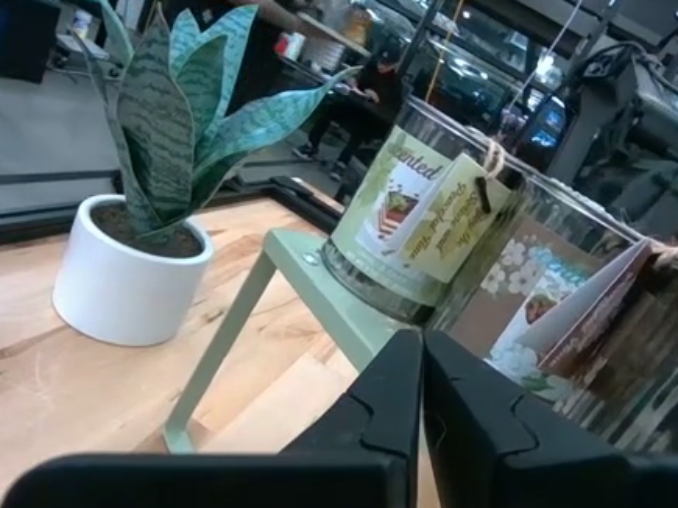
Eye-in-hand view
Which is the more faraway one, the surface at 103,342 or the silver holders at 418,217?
The surface at 103,342.
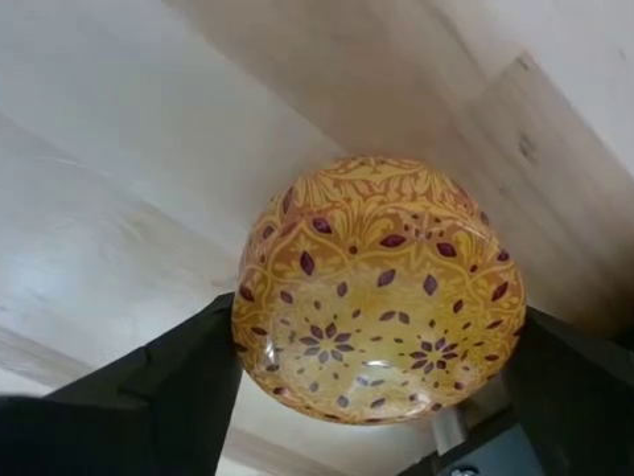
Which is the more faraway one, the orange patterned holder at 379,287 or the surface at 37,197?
The surface at 37,197.
